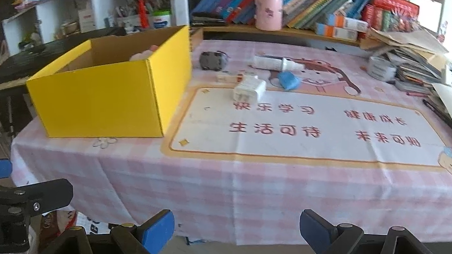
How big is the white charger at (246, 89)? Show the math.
Real span ≈ 4.6 cm
Opposite edges: (237, 84), (261, 97)
Span in the image = sqrt((261 - 237)^2 + (97 - 84)^2) = 27 px
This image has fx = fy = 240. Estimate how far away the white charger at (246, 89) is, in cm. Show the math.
Distance from the camera = focal length * real span / span in the image = 240 * 4.6 / 27 = 40.9 cm
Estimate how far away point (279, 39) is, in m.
0.740
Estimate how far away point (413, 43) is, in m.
0.490
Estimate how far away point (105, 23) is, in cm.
80.6
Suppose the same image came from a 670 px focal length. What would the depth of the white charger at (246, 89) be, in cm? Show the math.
Distance from the camera = focal length * real span / span in the image = 670 * 4.6 / 27 = 114.1 cm
